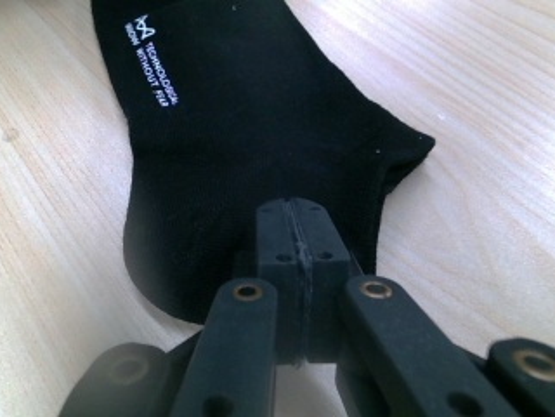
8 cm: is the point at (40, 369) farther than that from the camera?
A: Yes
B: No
A: Yes

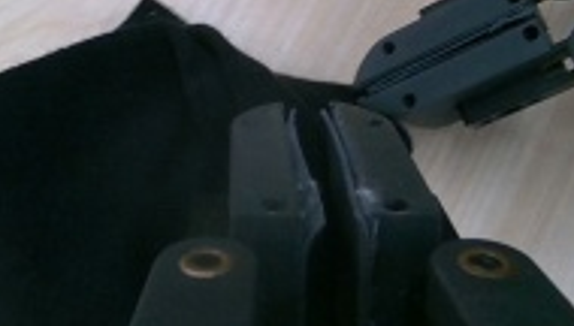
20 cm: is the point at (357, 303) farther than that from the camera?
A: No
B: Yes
A: No

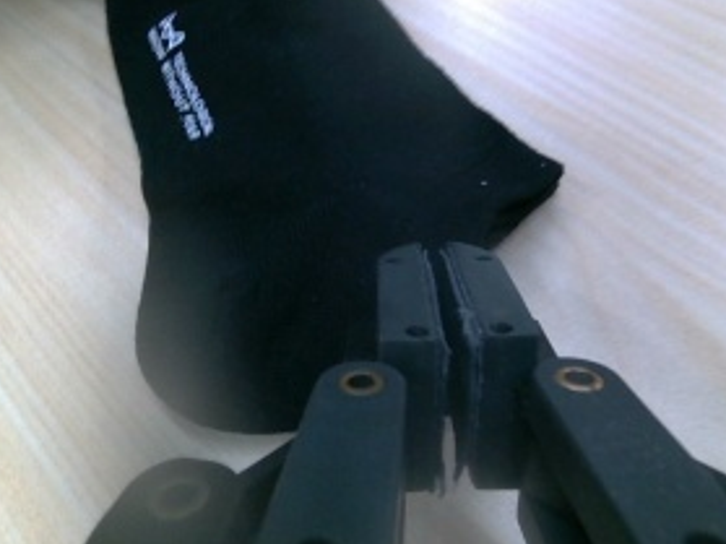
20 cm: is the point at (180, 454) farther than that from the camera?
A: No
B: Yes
A: No

